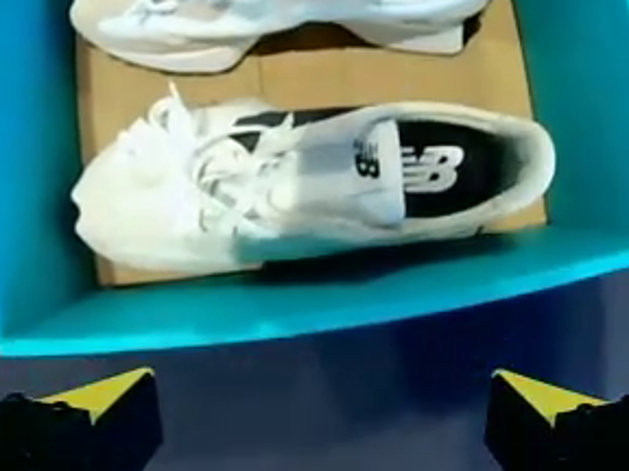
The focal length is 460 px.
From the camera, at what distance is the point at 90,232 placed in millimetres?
263

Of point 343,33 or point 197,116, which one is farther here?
point 343,33

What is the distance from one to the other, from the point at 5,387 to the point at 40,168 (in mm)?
227

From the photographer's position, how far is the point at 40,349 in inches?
7.62

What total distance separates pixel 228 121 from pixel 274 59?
0.102 meters

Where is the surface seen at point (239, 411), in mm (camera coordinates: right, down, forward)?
(-60, 140, 345)

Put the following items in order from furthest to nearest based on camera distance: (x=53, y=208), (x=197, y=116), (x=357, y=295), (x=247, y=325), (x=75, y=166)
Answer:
1. (x=75, y=166)
2. (x=53, y=208)
3. (x=197, y=116)
4. (x=357, y=295)
5. (x=247, y=325)

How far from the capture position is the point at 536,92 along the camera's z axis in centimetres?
31.8

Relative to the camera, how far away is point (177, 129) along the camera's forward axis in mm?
240

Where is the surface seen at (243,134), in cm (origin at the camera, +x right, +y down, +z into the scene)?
(-3.7, -5.3, 23.3)

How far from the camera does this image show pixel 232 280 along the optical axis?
0.973ft

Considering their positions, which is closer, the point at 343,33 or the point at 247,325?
the point at 247,325

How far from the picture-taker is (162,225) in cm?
24.9

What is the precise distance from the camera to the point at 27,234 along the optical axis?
0.766 feet

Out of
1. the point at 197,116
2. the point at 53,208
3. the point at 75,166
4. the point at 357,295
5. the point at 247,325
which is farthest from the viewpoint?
the point at 75,166

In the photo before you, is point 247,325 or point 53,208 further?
point 53,208

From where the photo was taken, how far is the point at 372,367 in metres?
0.346

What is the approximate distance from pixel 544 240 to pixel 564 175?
6.9 cm

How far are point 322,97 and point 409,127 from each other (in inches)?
3.09

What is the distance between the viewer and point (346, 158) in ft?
0.715

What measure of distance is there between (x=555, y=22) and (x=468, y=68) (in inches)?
3.10

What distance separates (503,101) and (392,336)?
0.202 meters

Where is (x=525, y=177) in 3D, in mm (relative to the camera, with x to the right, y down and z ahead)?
(109, -29, 220)
